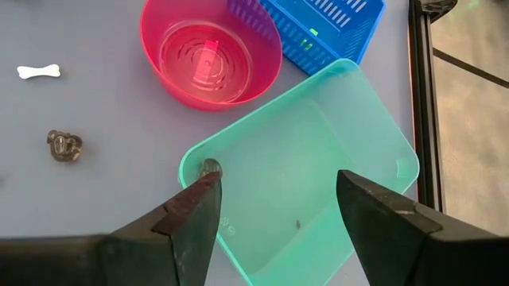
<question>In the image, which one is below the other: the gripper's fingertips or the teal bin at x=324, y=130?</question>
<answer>the gripper's fingertips</answer>
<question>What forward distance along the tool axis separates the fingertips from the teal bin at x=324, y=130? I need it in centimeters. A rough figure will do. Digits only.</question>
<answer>17</answer>
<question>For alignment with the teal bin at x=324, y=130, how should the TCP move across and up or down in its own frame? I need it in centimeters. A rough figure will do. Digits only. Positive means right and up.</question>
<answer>7, -3</answer>
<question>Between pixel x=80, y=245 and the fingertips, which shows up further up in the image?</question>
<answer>the fingertips</answer>
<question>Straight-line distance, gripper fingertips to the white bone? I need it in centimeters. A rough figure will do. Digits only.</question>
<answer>21</answer>
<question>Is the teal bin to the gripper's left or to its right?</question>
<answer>right</answer>
